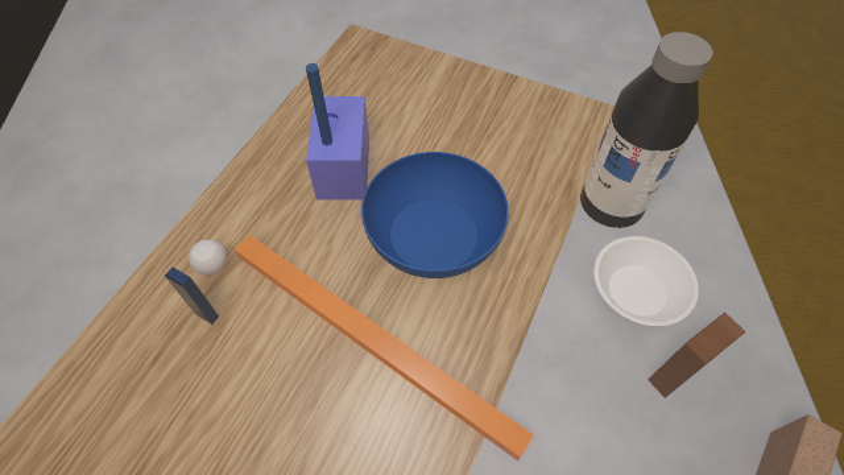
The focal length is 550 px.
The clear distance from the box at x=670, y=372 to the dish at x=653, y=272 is 1.5 centimeters.
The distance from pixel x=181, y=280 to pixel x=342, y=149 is 14.6 centimeters.
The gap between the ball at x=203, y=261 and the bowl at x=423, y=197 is 10.4 centimeters.
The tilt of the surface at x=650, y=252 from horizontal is 55°.
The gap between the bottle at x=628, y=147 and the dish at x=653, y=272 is 2.0 centimeters.
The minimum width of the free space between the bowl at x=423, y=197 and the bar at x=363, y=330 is 3.9 centimeters.
